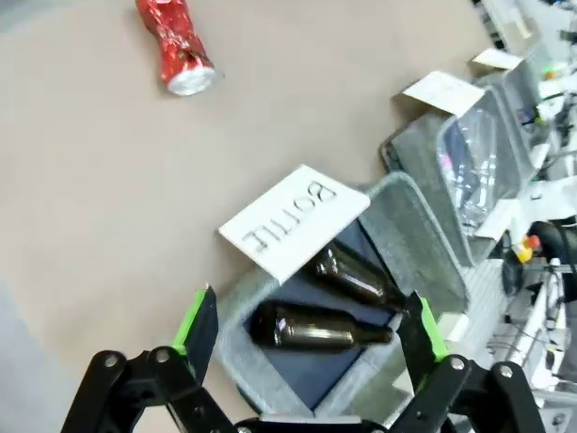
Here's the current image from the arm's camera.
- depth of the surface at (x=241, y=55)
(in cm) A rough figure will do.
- From the viewpoint of this photo, the surface at (x=241, y=55) is 33 centimetres away.
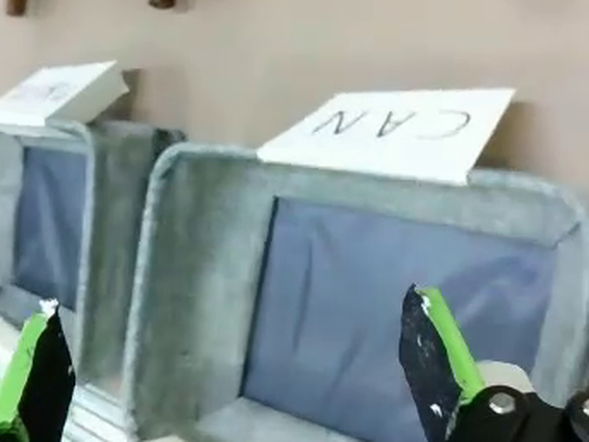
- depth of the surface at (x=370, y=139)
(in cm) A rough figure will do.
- From the viewpoint of this photo, the surface at (x=370, y=139) is 32 centimetres away.
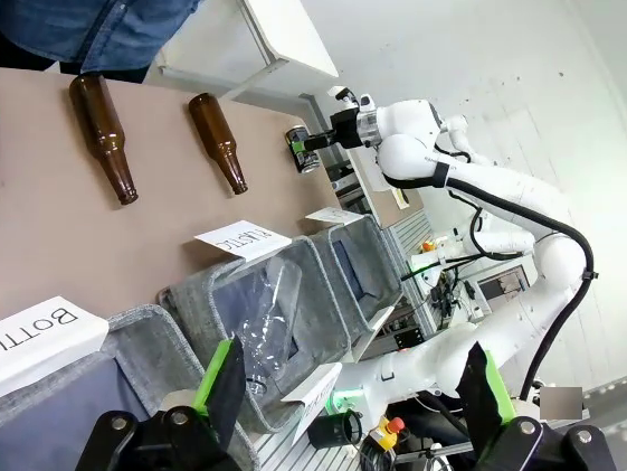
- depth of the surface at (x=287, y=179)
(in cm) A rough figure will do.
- From the viewpoint of this photo, the surface at (x=287, y=179) is 86 centimetres away.
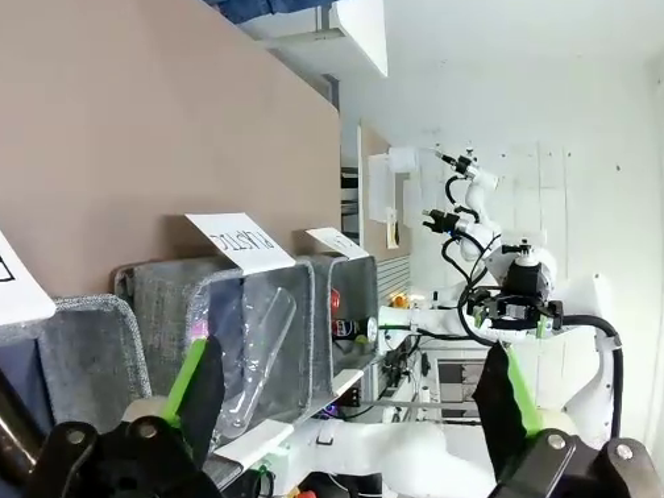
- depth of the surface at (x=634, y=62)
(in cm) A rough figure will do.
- From the viewpoint of this photo, the surface at (x=634, y=62) is 320 centimetres away.
